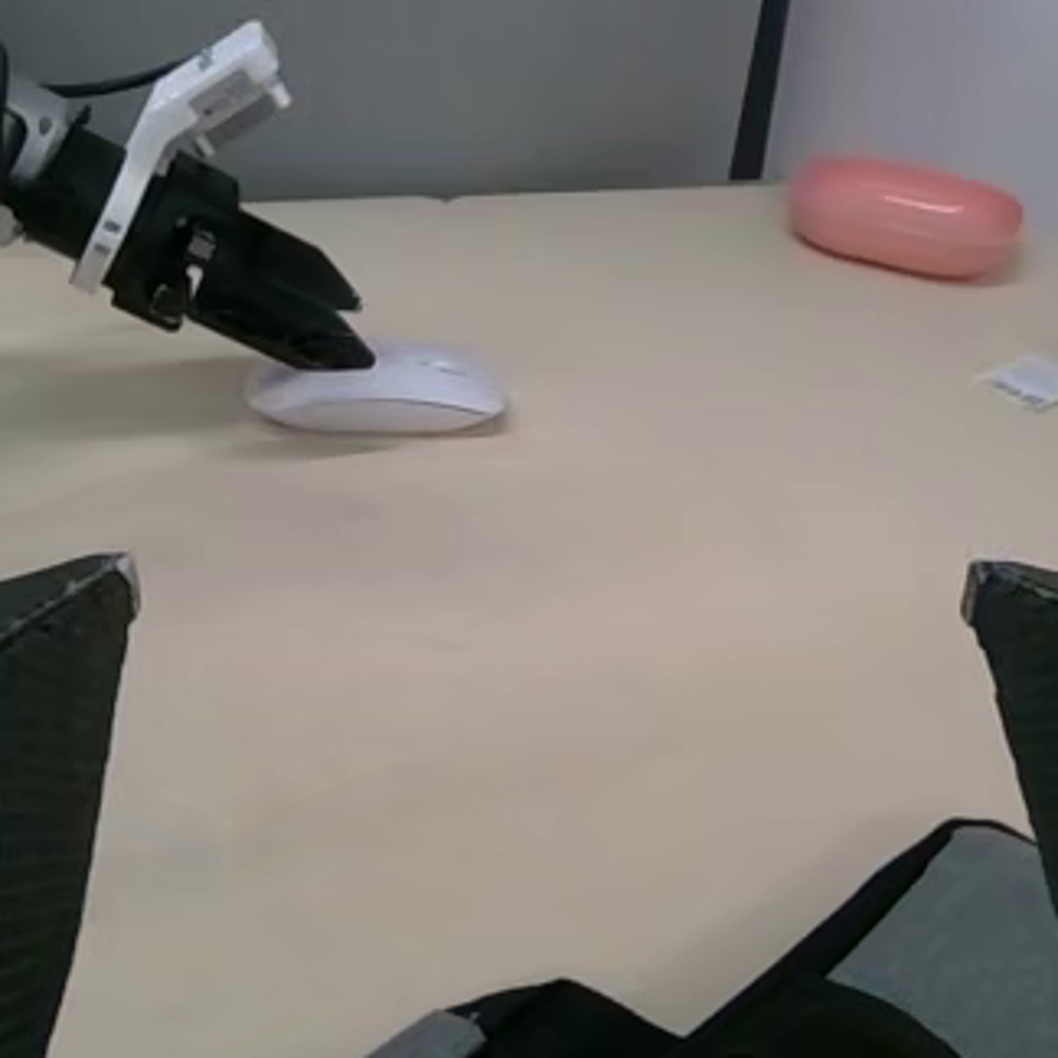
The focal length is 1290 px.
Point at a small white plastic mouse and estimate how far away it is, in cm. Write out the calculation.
Position in the image: (422, 386)
Endpoints: (249, 388), (501, 388)
Apparent size = 501 − 249 = 252 px
Actual size ≈ 10.9 cm
Depth = focal length × actual size / apparent size = 1290 × 10.9 / 252 = 55.8 cm
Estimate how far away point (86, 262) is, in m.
0.48
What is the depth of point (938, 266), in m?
0.77
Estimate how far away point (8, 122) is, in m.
0.48
